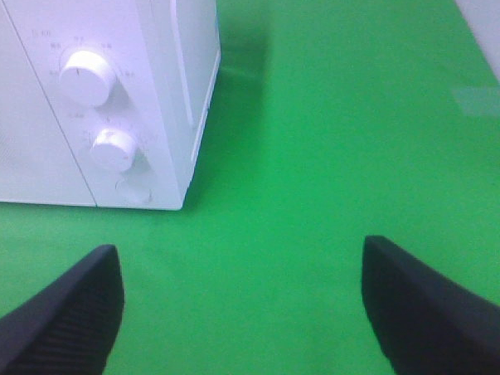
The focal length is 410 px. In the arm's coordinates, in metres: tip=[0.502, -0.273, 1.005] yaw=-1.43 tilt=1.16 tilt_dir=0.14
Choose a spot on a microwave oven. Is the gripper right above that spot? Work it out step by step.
Microwave oven: pixel (94, 70)
Where the gripper would land: below the image
Offset right in the image: about -0.095 m
Offset up in the image: about 0.190 m
Image right, in the arm's axes = (cos(yaw), sin(yaw)) = (cos(-1.43), sin(-1.43)) = (0.140, -0.990)
Image up, in the arm's axes = (-sin(yaw), cos(yaw)) = (0.990, 0.140)
Move = offset right * image right + offset up * image up = -0.095 * (0.140, -0.990) + 0.190 * (0.990, 0.140) = (0.175, 0.121) m
New position = tip + move = (0.502, -0.273) + (0.175, 0.121) = (0.677, -0.152) m
Distance to move = sqrt(0.175^2 + 0.121^2) = 0.213 m
Lined up (within 0.02 m)? 0.213 >= 0.02, so no
